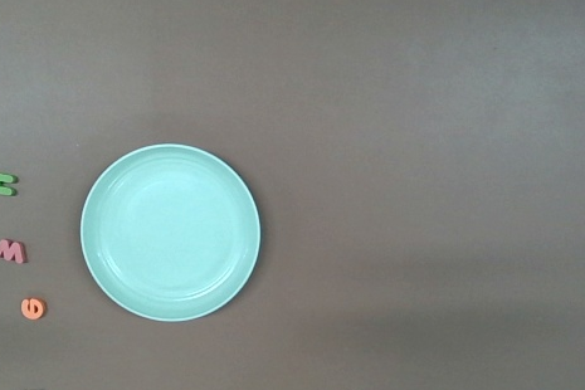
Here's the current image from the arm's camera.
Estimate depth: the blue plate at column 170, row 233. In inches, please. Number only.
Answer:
21.9
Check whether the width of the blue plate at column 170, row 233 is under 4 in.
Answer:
no
